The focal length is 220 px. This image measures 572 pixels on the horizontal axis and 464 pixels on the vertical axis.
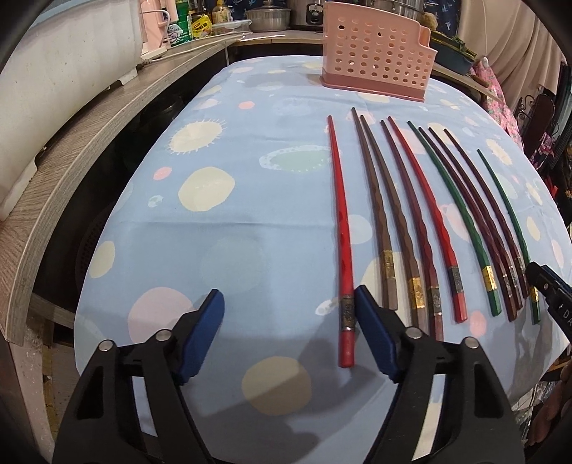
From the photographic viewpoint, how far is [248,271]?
0.424 ft

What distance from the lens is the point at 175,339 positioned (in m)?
0.069

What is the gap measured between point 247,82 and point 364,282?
0.346 meters

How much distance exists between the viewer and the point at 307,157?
0.185m

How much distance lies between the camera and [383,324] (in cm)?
7.8

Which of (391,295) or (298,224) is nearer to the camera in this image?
(391,295)

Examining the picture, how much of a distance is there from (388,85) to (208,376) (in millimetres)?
408

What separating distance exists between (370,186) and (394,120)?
0.139 metres

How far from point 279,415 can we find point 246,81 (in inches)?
16.33

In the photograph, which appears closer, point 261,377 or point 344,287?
point 261,377

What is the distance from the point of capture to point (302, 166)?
0.584ft

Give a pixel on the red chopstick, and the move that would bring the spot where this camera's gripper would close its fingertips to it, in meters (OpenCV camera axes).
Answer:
(345, 246), offset (0.038, -0.025, 0.006)

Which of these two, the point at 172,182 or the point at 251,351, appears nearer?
the point at 251,351

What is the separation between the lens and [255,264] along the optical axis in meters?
0.132

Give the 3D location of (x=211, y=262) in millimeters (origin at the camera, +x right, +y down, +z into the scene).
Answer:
(-47, 20, 133)

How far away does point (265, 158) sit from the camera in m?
0.185

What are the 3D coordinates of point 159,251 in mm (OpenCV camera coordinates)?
(-90, 14, 137)

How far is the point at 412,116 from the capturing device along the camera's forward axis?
23.7cm
